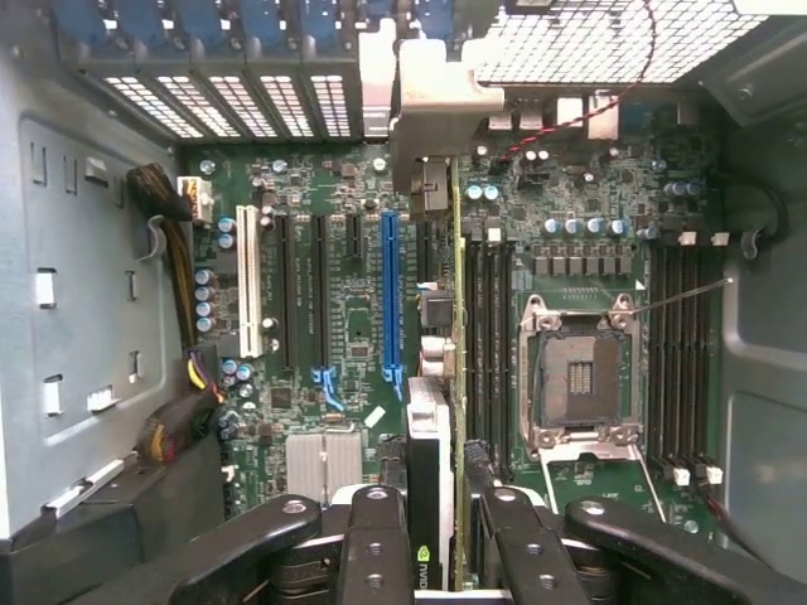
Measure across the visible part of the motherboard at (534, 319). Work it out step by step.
Actual span ~ 31.8 cm
Endpoints: (197, 316), (717, 322)
Span in pixels = sqrt((717 - 197)**2 + (322 - 316)**2) = 520 px
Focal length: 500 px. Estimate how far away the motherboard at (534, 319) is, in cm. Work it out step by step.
Depth = focal length * actual span / span in pixels = 500 * 31.8 / 520 = 30.6 cm
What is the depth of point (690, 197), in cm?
30.3
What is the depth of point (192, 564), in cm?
8.2
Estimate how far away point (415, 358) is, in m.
0.299
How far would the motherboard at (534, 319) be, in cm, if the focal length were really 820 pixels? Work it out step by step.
Depth = focal length * actual span / span in pixels = 820 * 31.8 / 520 = 50.1 cm
